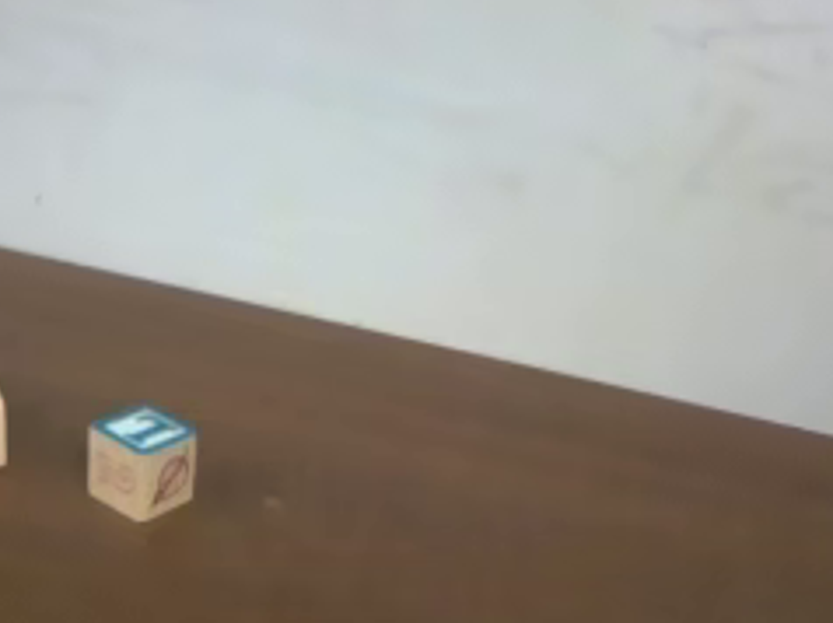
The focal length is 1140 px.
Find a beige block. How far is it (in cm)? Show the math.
Position in the image: (141, 446)
Opposite edges: (143, 407), (143, 519)
Size in the image = 519 - 407 = 112 px
Real size ≈ 4.4 cm
Distance from the camera = focal length * real size / size in the image = 1140 * 4.4 / 112 = 44.8 cm
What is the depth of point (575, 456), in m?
0.552
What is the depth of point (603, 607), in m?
0.443
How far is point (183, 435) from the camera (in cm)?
44.7
